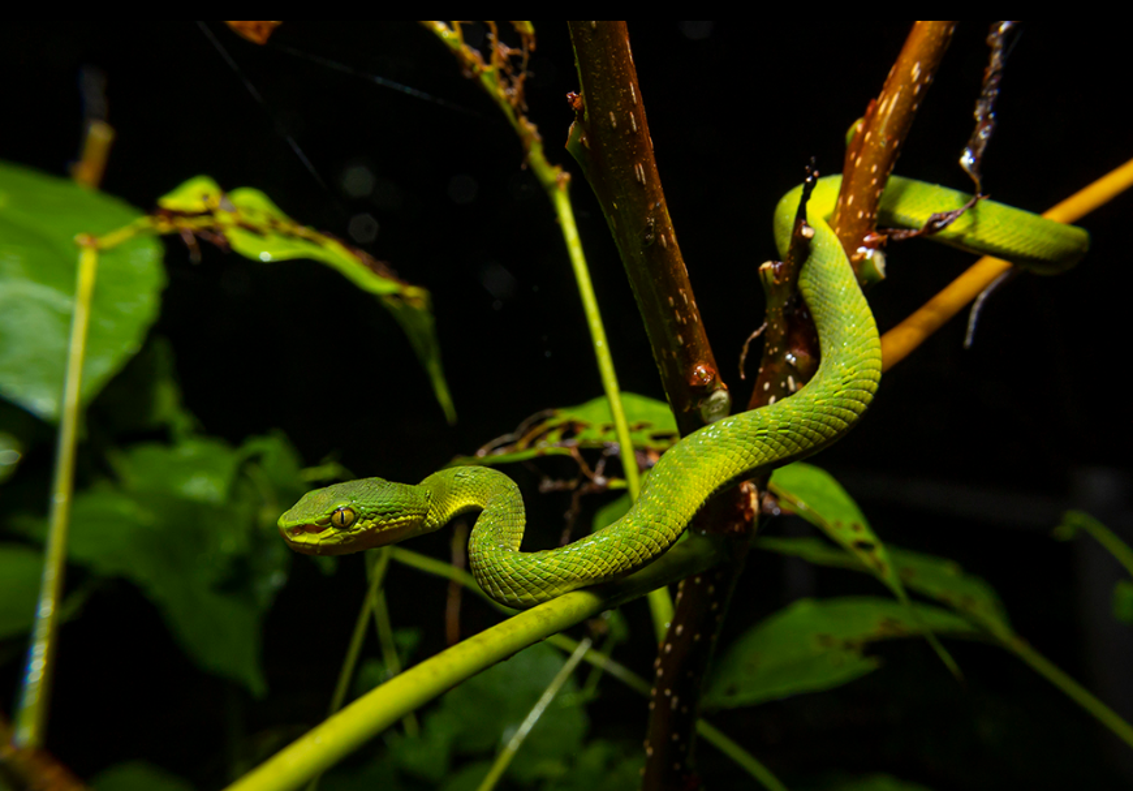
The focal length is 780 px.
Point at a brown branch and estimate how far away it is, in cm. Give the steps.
Pixel: (641, 218)
Edges: (582, 22), (699, 425)
Apparent span = √((699 - 582)² + (425 - 22)²) = 420 px
True span ≈ 8.2 cm
Distance = focal length × true span / apparent span = 780 × 8.2 / 420 = 15.2 cm
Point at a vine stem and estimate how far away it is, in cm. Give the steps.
Pixel: (59, 520)
Edges: (27, 747), (90, 239)
Apparent span = √((90 - 27)² + (747 - 239)²) = 512 px
True span ≈ 10.5 cm
Distance = focal length × true span / apparent span = 780 × 10.5 / 512 = 16.0 cm
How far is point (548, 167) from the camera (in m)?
0.221
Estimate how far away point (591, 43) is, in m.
0.142
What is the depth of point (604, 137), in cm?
14.7
